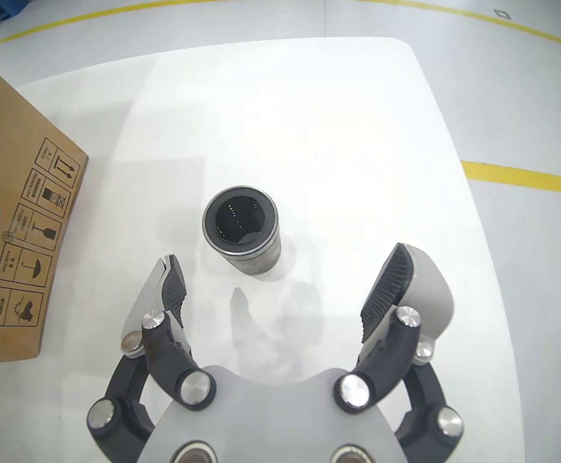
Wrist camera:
**How far does the point at (278, 10) lie from the point of view of this shot (cm)? Number only.**
144.9

**Which is at a greater distance from the camera, the point at (198, 101) or the point at (381, 243)?**
point at (198, 101)

**How far does the camera sit from the point at (474, 58) (cm)? Number only.**
124.2

**Say the depth of the point at (240, 358). (Unit: cm) Number only.**
17.6

**How far away does the point at (87, 129) sit from the point where this was shot (cm)? Number only.**
26.9

